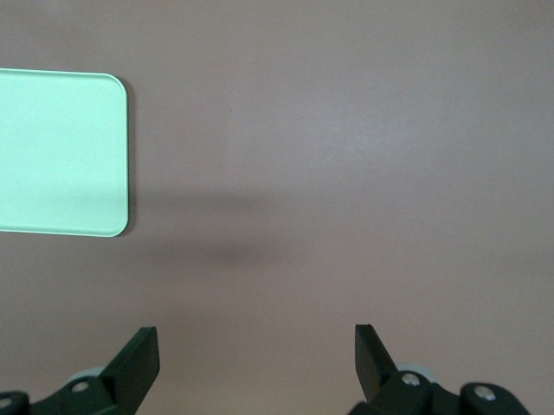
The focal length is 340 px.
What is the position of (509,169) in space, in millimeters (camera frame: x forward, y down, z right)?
(537, -65, 373)

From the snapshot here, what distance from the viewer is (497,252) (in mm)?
557

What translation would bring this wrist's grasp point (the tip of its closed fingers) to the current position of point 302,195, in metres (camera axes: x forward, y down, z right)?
(0.390, -0.081, 0.049)

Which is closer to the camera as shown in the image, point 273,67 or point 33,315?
point 273,67

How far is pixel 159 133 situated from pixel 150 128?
1.8 centimetres

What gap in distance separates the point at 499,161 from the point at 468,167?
0.049 meters

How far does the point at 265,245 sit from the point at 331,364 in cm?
24.6

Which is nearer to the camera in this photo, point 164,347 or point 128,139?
point 128,139

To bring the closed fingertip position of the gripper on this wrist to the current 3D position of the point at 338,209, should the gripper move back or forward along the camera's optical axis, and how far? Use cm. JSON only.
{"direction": "forward", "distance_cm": 39.1}

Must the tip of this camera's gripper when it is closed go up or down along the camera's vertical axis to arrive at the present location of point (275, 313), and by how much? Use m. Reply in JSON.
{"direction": "down", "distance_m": 0.123}

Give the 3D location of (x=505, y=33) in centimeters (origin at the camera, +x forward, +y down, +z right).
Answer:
(50.9, -27.0, 34.8)

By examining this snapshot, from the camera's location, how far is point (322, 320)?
0.583m

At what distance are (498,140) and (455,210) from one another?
0.421 ft

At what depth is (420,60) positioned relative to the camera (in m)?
0.518

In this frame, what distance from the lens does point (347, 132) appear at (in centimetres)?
53.7

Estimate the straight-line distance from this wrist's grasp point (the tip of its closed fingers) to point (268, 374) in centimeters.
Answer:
49.9

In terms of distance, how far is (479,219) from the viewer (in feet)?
1.805

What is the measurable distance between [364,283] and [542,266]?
11.74 inches

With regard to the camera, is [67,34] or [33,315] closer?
[67,34]

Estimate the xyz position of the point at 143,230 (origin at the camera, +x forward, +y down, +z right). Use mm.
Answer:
(570, 37, -232)

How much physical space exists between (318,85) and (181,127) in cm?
23.1

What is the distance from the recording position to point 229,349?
59.6cm

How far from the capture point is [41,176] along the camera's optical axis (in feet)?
1.829

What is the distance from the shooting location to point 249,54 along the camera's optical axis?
0.525 m

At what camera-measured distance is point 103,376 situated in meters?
0.114
